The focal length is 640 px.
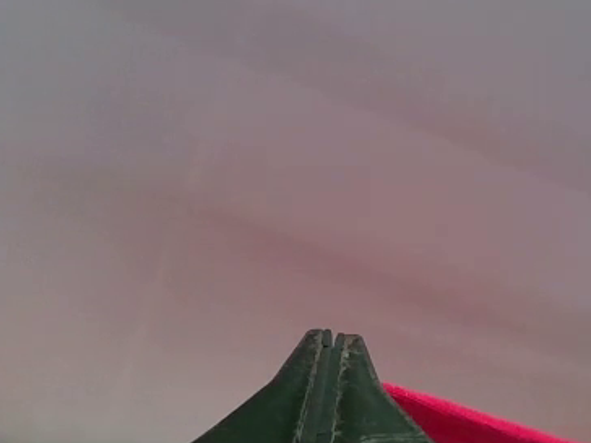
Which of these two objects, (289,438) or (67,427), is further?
(67,427)

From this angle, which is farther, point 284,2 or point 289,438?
point 284,2

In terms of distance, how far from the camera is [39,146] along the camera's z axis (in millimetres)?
555

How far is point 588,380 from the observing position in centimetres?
77.1

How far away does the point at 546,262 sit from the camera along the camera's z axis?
0.674m

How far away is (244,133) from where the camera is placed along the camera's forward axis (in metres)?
0.570

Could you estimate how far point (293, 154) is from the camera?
0.584 metres

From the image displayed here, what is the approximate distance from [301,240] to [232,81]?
0.166m

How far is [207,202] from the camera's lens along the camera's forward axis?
0.596 m

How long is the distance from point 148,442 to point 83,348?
0.151 m

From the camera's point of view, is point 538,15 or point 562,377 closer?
point 538,15

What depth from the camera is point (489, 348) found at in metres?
0.723

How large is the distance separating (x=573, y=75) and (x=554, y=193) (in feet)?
0.398

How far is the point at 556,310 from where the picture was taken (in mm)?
710

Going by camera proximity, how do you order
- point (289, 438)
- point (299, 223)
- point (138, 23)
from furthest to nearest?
point (299, 223), point (138, 23), point (289, 438)

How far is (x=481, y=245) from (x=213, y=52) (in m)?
0.328

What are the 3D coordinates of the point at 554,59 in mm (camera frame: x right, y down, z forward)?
(234, -147, 567)

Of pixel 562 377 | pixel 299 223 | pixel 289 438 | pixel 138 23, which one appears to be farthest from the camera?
pixel 562 377

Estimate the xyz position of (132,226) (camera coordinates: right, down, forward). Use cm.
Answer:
(-14.7, 0.6, 59.9)

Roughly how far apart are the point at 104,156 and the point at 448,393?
18.65 inches

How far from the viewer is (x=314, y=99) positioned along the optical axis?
56.3cm

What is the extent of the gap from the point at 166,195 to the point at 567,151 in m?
0.387

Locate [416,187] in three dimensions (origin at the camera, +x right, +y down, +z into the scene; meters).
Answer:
(0.118, -0.032, 0.614)
